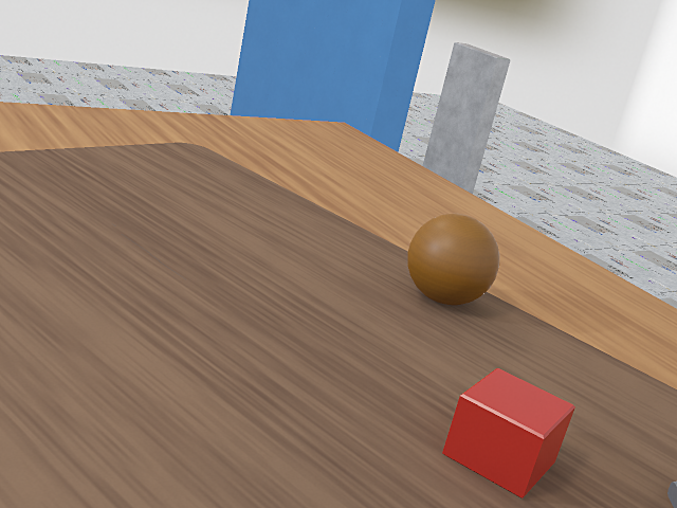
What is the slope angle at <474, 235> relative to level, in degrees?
~35°
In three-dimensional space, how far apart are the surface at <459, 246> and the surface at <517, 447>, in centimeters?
~12 centimetres
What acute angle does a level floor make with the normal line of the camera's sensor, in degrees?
~21°
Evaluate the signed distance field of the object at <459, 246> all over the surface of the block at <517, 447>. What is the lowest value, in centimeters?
~8 centimetres
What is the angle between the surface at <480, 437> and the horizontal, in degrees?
~90°
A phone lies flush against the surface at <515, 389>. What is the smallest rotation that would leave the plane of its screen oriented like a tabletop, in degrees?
~0°
